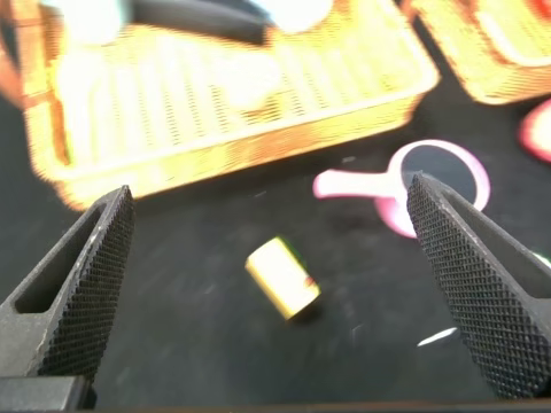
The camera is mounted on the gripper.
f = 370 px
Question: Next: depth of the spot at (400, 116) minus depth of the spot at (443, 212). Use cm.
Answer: 31.8

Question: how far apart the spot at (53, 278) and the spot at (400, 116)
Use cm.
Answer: 40.7

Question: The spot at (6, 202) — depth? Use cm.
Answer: 35.3

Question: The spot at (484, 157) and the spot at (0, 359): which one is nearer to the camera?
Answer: spot at (0, 359)

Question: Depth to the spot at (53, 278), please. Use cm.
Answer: 8.0

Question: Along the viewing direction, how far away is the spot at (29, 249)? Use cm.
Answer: 33.8

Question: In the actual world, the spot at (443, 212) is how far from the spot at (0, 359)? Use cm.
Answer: 10.6

